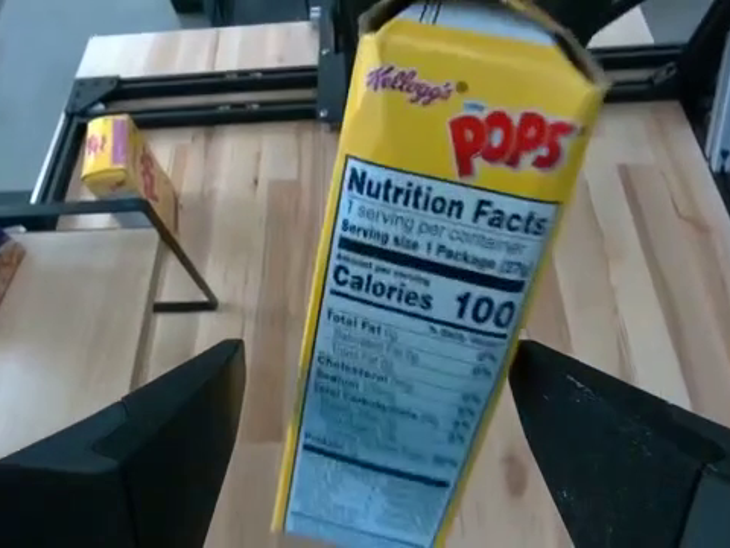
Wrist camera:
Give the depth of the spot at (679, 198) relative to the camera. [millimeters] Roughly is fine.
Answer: 534 mm
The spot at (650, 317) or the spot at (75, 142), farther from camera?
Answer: the spot at (75, 142)
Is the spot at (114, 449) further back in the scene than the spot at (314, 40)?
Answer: no
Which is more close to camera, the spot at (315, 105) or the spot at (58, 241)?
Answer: the spot at (58, 241)
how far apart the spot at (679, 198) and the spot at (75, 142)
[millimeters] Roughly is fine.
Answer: 694 mm
